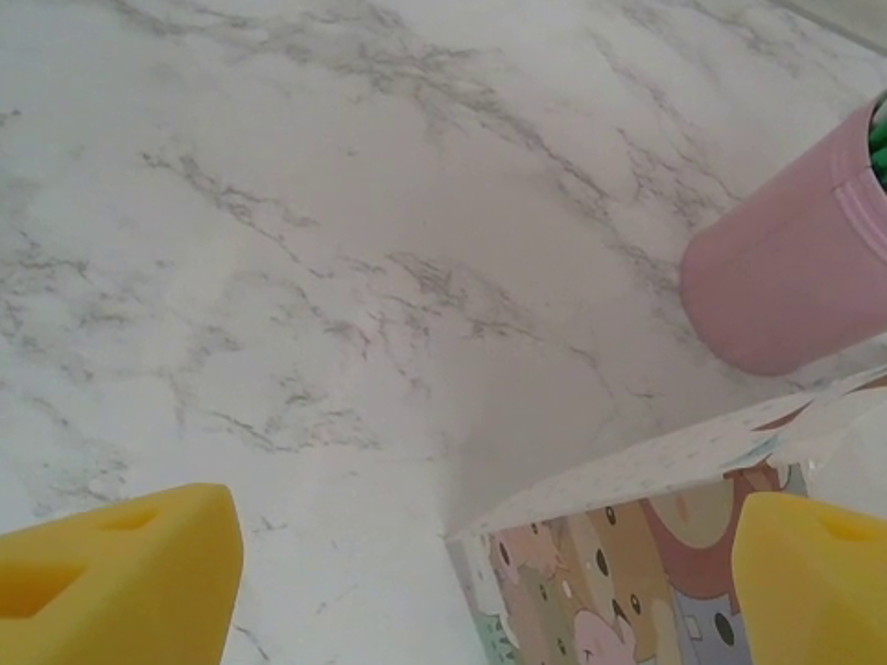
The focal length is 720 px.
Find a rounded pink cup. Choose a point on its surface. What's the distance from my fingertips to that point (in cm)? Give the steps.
Where the fingertips would meet: pixel (489, 528), depth: about 9.5 cm
Rounded pink cup: pixel (814, 268), depth: about 35.0 cm
Forward = object depth - fingertip depth = 35.0 - 9.5 = 25.5 cm
Right of the fingertips: about 16.1 cm
Down from the fingertips: about -4.7 cm
Distance = sqrt(forward^2 + right^2 + down^2) = sqrt(25.5^2 + 16.1^2 + (-4.7)^2) = 30.5 cm
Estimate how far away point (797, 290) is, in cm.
36.6
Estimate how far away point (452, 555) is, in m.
0.350
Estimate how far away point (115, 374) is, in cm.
33.8
